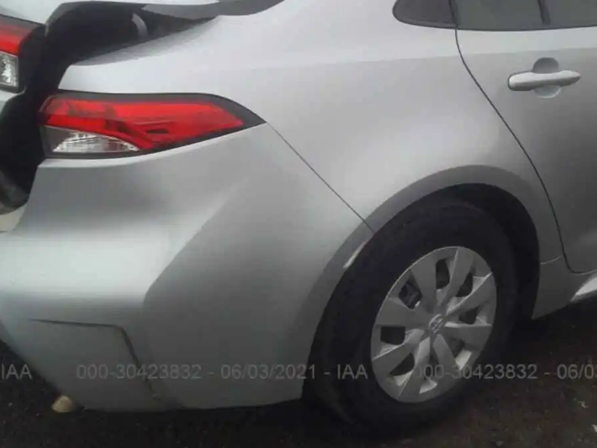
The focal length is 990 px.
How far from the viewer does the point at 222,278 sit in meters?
2.27

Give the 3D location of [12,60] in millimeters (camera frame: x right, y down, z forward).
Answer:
(-640, -371, 2292)

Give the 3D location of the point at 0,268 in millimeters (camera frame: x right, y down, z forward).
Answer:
(-679, 96, 2383)

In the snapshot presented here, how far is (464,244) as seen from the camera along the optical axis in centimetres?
267

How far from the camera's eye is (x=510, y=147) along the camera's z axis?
2.64m

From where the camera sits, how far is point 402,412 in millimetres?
2727

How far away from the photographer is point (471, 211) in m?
2.63

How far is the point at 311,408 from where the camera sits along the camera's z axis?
2.92m

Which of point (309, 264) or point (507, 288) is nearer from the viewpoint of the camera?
point (309, 264)

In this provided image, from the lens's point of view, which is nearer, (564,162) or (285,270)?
(285,270)

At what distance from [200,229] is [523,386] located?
133cm

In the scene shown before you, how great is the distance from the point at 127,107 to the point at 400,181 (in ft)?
2.22

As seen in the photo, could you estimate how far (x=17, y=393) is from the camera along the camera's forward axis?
10.0 ft

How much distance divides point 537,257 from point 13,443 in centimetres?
153

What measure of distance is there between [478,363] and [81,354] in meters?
1.15

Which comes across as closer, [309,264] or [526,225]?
[309,264]

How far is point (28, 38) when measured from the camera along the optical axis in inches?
88.5

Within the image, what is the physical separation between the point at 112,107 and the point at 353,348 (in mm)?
845

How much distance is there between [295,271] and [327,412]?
562 mm

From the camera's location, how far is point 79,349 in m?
2.31

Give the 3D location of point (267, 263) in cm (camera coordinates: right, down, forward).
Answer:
(-7, 9, 231)
